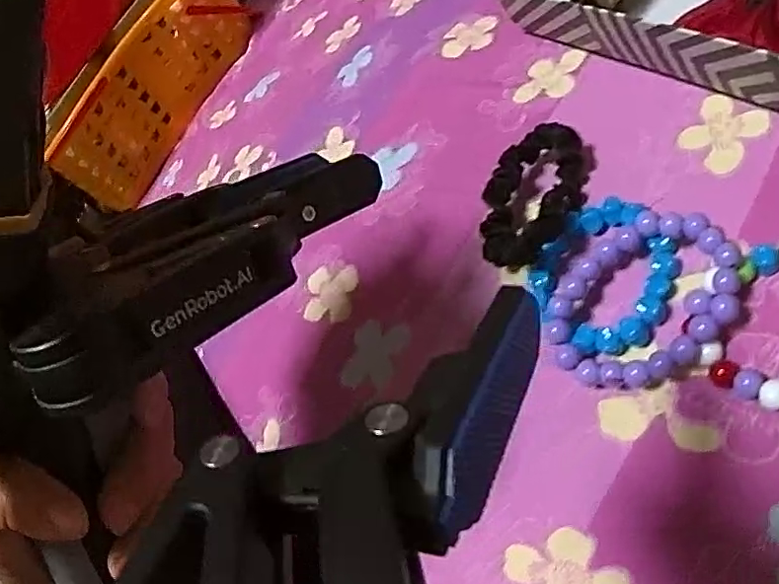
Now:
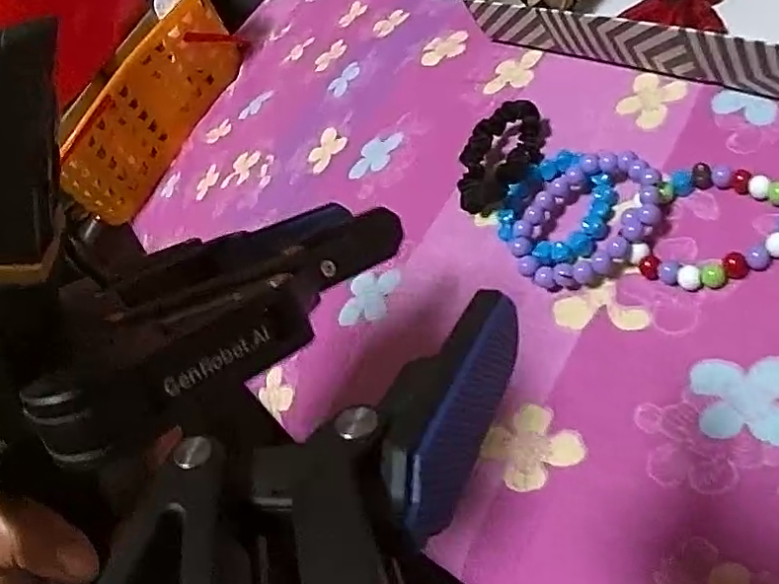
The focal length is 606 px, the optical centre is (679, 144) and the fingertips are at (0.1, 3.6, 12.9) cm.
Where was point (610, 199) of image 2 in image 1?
[672, 272]
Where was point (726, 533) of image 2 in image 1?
out of view
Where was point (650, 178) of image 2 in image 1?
[726, 256]
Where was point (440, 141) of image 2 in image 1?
[461, 164]
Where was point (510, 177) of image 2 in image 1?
[545, 234]
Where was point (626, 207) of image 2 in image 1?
[692, 285]
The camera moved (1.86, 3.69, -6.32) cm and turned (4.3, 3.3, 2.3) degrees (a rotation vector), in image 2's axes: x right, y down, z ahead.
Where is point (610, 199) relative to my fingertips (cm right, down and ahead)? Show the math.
Match in image 1: (672, 272)
Lens distortion: small
Without the rotation = (672, 272) rotated by (-4.3, -3.3, -2.3) degrees = (643, 322)
Parallax in y = 322 − 199 = 123 px
Pixels from centre = 322 − 144 = 178 px
Depth = (focal length × move down − pixels from centre × move ahead) / parallax = (606 × 3.69 − 178 × (-6.32)) / 123 = (2236.14 − (-1124.96)) / 123 = 3361.1 / 123 = 27.3 cm
Right of the camera = (x − centre x) × depth / focal length = (610 − 679) × 27.3 / 606 = -3.1 cm
Down from the camera = (y − centre y) × depth / focal length = (199 − 144) × 27.3 / 606 = 2.5 cm
From the fingertips = (right, down, depth) − fingertips = (-3.1, 2.5, 27.3) − (0.1, 3.6, 12.9) = (-3.2, -1.1, 14.4) cm
Would closing now pinch that exact spot? no
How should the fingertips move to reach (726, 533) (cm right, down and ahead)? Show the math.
Match in image 1: out of view, so can't triangulate
Estimated depth ≈ 16.6 cm
Right of the camera ≈ 1.5 cm
Down from the camera ≈ 12.6 cm
From the fingertips = (right, down, depth) − fingertips = (1.5, 12.6, 16.6) − (0.1, 3.6, 12.9) = (1.4, 9.0, 3.7) cm
Would closing now pinch that exact spot? no
